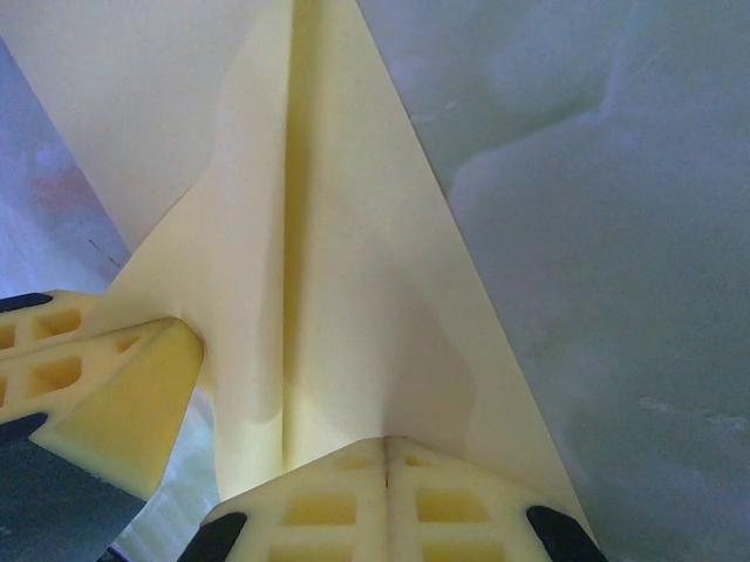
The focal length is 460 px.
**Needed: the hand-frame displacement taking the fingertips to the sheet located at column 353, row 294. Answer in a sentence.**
In the end effector's own frame, reaching the sheet located at column 353, row 294 takes a move of 6 mm to the left, 35 mm up and 5 mm forward.

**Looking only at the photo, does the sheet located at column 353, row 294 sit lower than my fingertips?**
No.

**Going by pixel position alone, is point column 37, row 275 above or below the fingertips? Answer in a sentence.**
Point column 37, row 275 appears above the fingertips in the frame.

